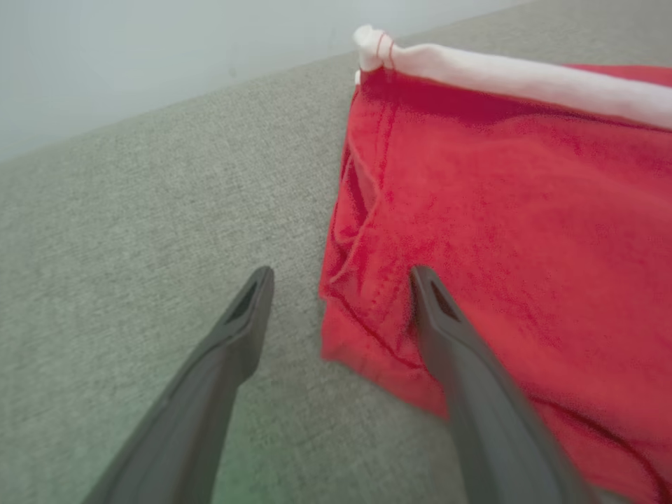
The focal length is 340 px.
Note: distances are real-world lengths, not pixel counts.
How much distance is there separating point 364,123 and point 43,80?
0.268 m

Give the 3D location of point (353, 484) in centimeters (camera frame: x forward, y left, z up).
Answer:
(8.5, -0.4, -5.7)

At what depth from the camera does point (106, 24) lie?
242mm

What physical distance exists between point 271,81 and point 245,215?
111 mm

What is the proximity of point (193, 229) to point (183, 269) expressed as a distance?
1.9cm

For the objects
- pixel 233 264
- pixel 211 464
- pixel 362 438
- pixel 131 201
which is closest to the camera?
pixel 211 464

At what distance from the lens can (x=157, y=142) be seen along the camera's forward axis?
0.172 m

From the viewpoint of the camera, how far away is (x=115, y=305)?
11.4 centimetres

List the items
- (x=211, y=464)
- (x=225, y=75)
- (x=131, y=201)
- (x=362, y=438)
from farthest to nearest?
(x=225, y=75), (x=131, y=201), (x=362, y=438), (x=211, y=464)

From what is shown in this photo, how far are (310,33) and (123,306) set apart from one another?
0.296 meters

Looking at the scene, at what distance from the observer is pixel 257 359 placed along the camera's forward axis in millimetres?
91

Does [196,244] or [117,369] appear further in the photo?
[196,244]

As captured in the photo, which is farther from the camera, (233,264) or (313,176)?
(313,176)

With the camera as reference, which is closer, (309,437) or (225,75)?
(309,437)

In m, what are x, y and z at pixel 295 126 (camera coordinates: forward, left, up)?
(0.174, 0.021, 0.064)

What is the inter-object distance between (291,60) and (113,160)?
21.5 cm

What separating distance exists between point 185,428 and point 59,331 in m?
0.079

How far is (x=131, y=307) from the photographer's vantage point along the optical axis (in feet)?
0.373

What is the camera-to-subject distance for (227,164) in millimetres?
157

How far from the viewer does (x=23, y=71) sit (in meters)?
0.242

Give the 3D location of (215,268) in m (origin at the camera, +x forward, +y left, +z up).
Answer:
(0.122, 0.043, -0.006)

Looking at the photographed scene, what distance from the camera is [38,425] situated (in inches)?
3.68

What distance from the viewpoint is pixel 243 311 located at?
3.66 inches
